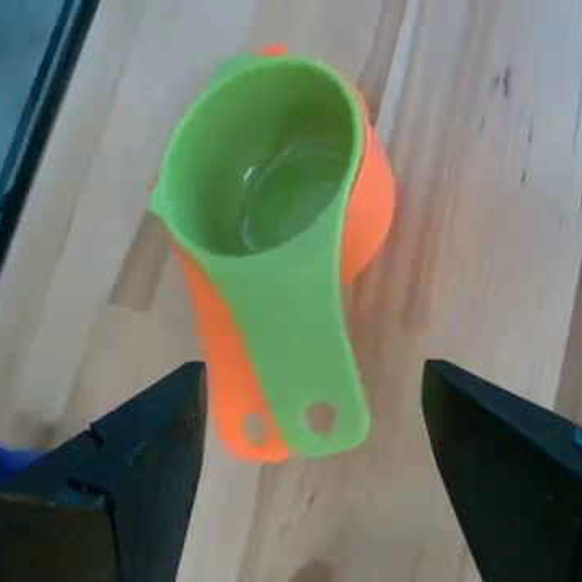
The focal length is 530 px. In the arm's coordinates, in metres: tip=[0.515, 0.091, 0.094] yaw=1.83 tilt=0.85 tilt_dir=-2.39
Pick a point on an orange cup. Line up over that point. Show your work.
Orange cup: at (371, 194)
Where the gripper would land: (426, 428)
Offset right in the image ≈ -0.003 m
Offset up in the image ≈ 0.075 m
Image right, in the arm's axes = (cos(yaw), sin(yaw)) = (cos(1.83), sin(1.83)) = (-0.256, 0.967)
Image up, in the arm's axes = (-sin(yaw), cos(yaw)) = (-0.967, -0.256)
Move = offset right × image right + offset up × image up = -0.003 × (-0.256, 0.967) + 0.075 × (-0.967, -0.256) = (-0.072, -0.022) m
Goal = tip + move = (0.515, 0.091) + (-0.072, -0.022) = (0.443, 0.069) m
Length of the move = √((-0.072)² + (-0.022)²) = 0.075 m
Lined up to begin with (within 0.02 m)? 0.075 ≥ 0.02, so no
